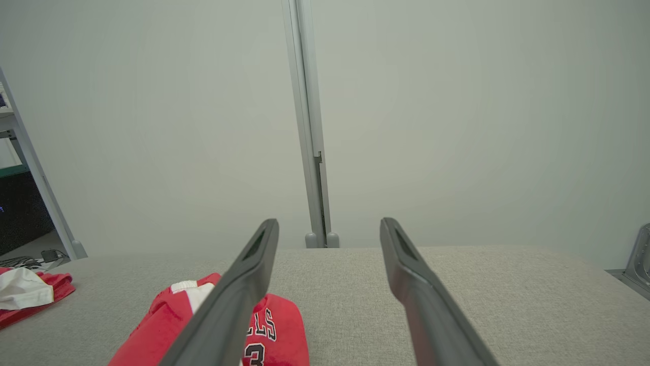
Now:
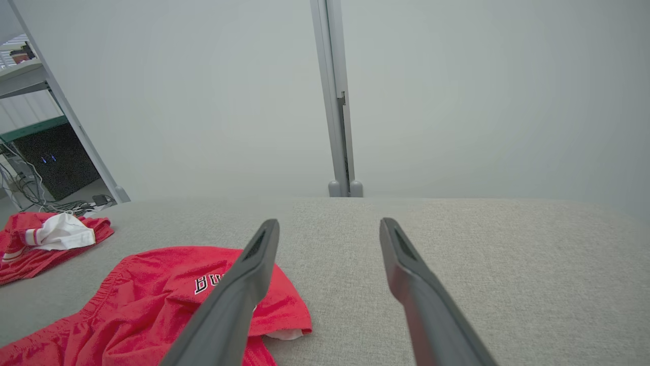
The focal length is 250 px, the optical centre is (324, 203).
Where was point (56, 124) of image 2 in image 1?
[11, 173]
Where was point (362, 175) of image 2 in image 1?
[338, 225]
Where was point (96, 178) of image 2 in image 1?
[49, 230]
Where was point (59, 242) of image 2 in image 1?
[11, 300]
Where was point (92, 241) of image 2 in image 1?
[50, 299]
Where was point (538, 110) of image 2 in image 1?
[487, 168]
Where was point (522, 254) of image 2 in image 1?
[496, 295]
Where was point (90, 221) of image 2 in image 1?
[49, 277]
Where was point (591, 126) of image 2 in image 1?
[533, 181]
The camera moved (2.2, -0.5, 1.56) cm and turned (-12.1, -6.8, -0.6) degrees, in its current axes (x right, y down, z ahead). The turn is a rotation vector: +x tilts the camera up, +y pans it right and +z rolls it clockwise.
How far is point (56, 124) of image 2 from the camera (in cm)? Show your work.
In image 1: (11, 173)
Lens distortion: too large to triangulate
Depth: about 155.4 cm
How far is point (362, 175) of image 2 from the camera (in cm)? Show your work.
In image 1: (338, 225)
Lens distortion: small
Without the rotation = (338, 225) rotated by (12.1, 6.8, 0.6) degrees = (368, 172)
Disparity in x = 368 - 362 = 6 px, too small to triangulate
Depth: about 76.8 cm
